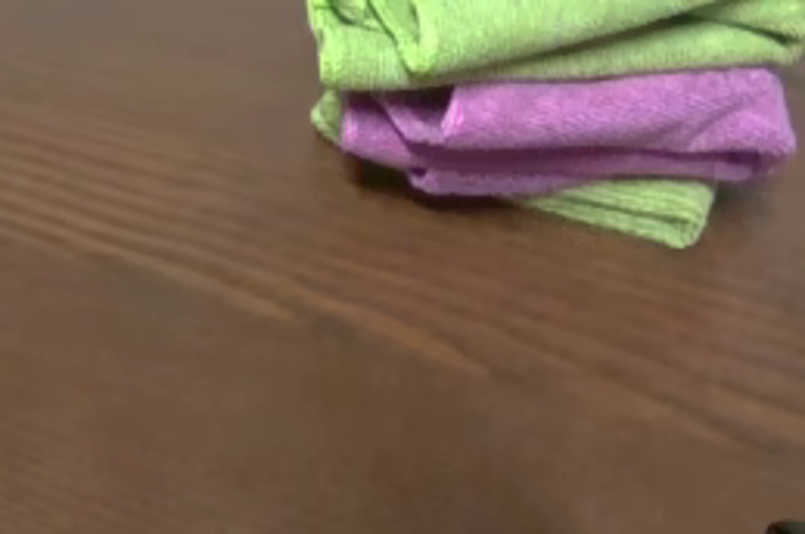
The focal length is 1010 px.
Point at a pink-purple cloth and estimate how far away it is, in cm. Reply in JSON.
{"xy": [489, 138], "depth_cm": 32.4}
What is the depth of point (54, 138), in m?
0.406
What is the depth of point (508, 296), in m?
0.346
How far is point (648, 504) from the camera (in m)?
0.283
